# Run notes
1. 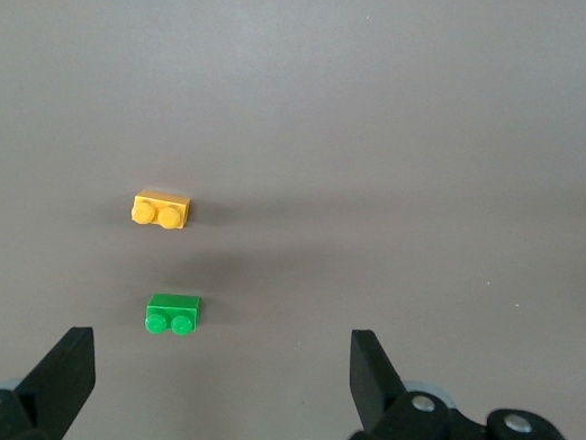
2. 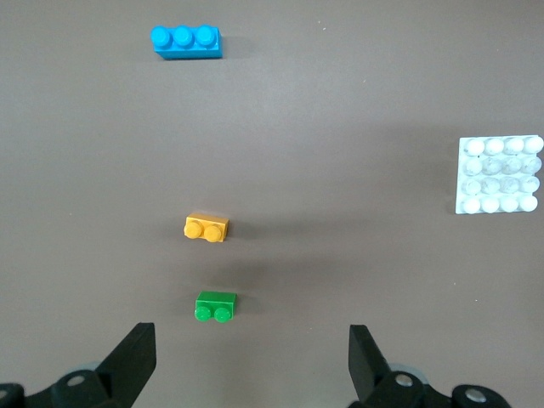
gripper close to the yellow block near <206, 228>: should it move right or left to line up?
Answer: left
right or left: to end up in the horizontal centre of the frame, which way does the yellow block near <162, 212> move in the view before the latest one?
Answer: right
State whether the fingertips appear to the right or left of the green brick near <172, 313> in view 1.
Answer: right
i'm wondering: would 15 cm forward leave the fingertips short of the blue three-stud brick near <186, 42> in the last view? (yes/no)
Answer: yes
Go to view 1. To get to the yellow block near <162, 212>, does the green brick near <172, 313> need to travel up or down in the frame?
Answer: up
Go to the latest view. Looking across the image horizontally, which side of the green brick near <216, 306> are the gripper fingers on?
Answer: right
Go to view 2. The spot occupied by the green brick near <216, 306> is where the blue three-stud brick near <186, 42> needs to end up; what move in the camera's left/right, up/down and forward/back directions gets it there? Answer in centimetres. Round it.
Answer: right by 3, down by 40 and forward by 8
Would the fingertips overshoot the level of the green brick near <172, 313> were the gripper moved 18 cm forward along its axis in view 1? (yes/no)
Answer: no
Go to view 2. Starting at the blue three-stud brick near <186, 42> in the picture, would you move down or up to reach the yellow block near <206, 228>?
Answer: down
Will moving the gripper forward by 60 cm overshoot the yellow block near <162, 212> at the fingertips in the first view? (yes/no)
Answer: yes
